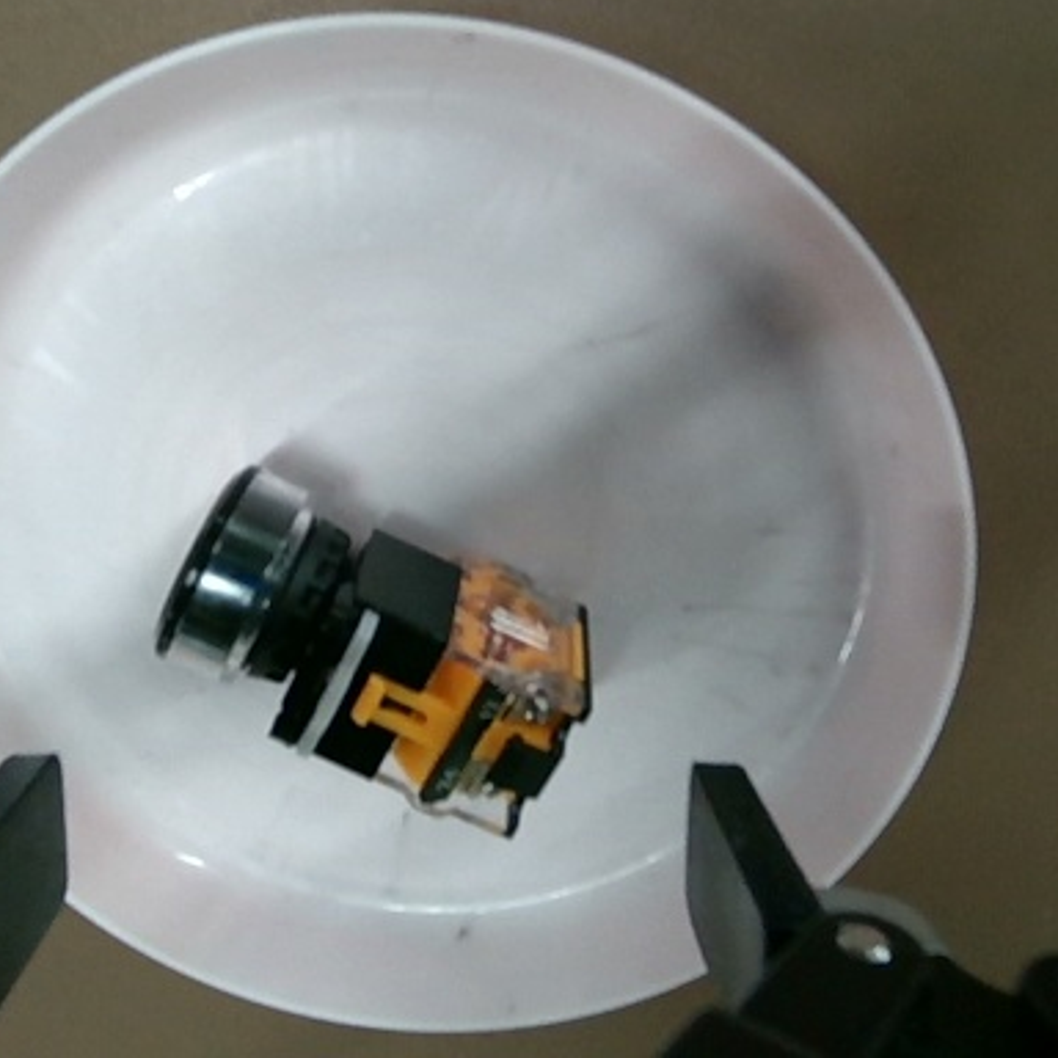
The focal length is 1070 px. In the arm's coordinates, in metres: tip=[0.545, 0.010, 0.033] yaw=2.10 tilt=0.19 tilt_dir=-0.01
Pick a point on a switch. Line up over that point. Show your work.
Switch: pixel (395, 659)
Spot straight below the gripper: (390, 769)
Gap right in the image: about 0.002 m
Gap up in the image: about 0.019 m
Image right, in the arm's axes = (cos(yaw), sin(yaw)) = (cos(2.10), sin(2.10)) = (-0.505, 0.863)
Image up, in the arm's axes = (-sin(yaw), cos(yaw)) = (-0.863, -0.505)
Move = gap right * image right + gap up * image up = 0.002 * (-0.505, 0.863) + 0.019 * (-0.863, -0.505) = (-0.017, -0.008) m
New position = tip + move = (0.545, 0.010) + (-0.017, -0.008) = (0.528, 0.002) m
Length of the move = sqrt((-0.017)^2 + (-0.008)^2) = 0.019 m
Lined up to begin with (within 0.02 m)? 0.019 < 0.02, so yes
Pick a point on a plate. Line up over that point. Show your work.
Plate: pixel (670, 287)
Spot straight below the gripper: (390, 769)
Gap right in the image: about 0.044 m
Gap up in the image: about 0.071 m
Image right, in the arm's axes = (cos(yaw), sin(yaw)) = (cos(2.10), sin(2.10)) = (-0.505, 0.863)
Image up, in the arm's axes = (-sin(yaw), cos(yaw)) = (-0.863, -0.505)
Move = gap right * image right + gap up * image up = 0.044 * (-0.505, 0.863) + 0.071 * (-0.863, -0.505) = (-0.083, 0.002) m
New position = tip + move = (0.545, 0.010) + (-0.083, 0.002) = (0.462, 0.012) m
Length of the move = sqrt((-0.083)^2 + 0.002^2) = 0.083 m
Lined up to begin with (within 0.02 m)? 0.083 >= 0.02, so no
